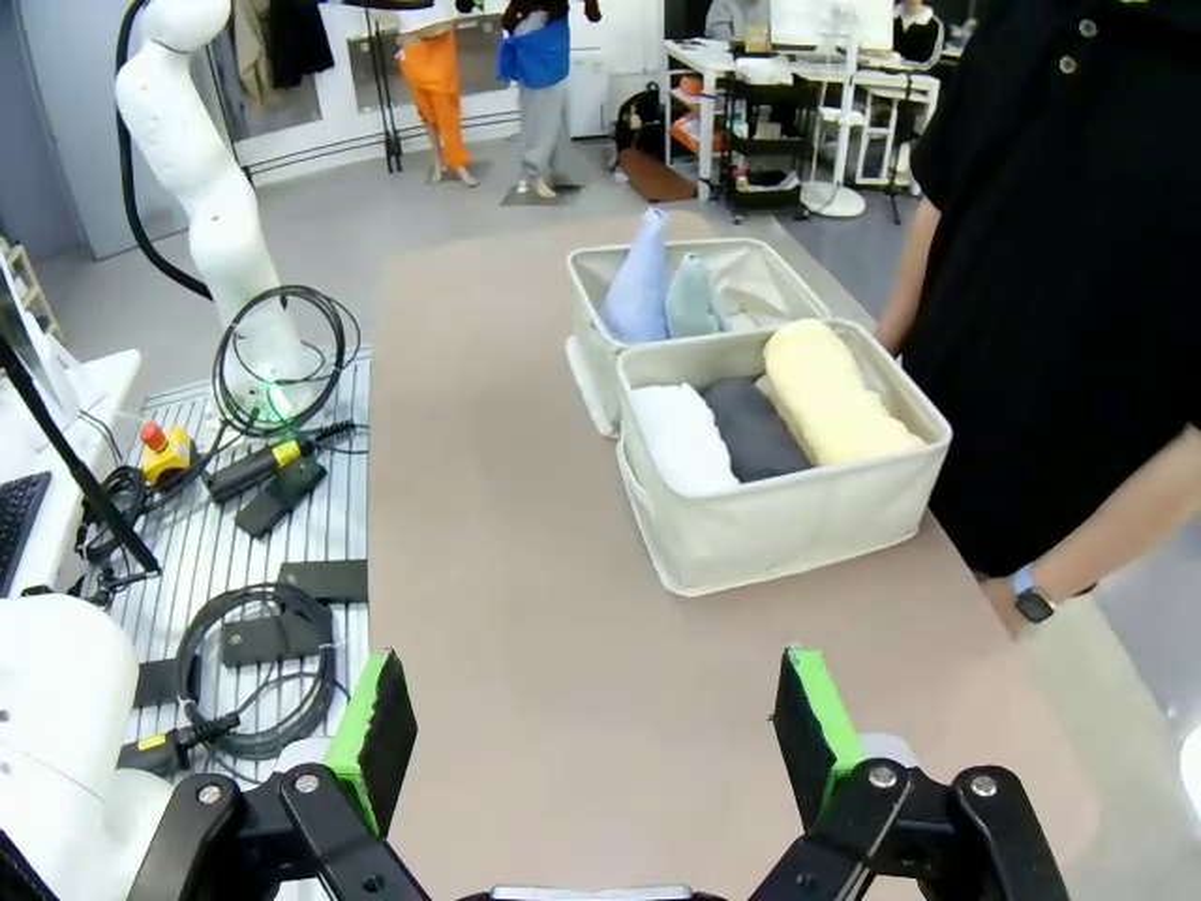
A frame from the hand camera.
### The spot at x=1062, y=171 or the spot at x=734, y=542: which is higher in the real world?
It's the spot at x=1062, y=171.

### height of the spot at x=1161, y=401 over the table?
It's 9.2 in up.

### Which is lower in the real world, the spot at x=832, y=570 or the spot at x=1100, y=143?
The spot at x=832, y=570 is lower.

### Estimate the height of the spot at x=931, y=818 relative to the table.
Its height is 17.4 in.

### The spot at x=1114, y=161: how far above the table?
Its height is 16.0 in.

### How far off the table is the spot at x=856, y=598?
It's 0.0 in up.

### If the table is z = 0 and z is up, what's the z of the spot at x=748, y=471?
It's 2.9 in up.

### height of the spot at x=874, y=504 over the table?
It's 3.2 in up.

